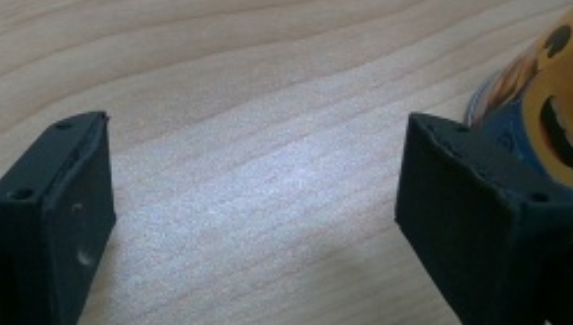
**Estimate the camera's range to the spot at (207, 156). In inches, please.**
4.8 inches

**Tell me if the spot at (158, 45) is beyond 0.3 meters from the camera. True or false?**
false

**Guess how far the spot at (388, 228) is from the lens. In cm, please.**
12.7 centimeters

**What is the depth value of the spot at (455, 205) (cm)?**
8.8 centimeters

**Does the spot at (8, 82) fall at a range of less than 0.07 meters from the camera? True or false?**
false

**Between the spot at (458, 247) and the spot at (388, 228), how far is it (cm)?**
3.9 centimeters

